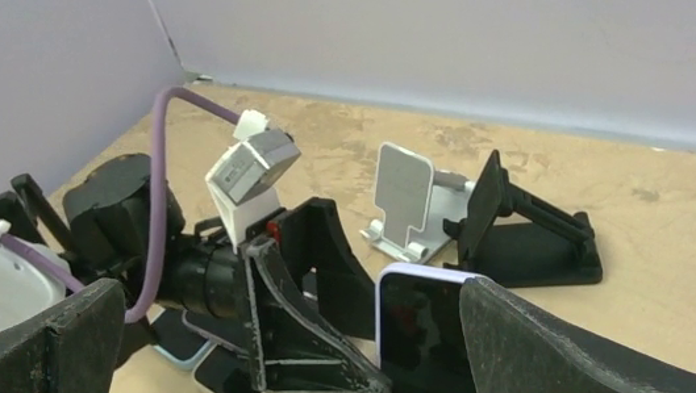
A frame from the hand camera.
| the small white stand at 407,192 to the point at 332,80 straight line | 33.8 cm. |
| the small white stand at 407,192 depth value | 51.4 cm. |
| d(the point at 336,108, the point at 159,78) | 34.8 cm. |
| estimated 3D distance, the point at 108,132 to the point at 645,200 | 73.5 cm. |
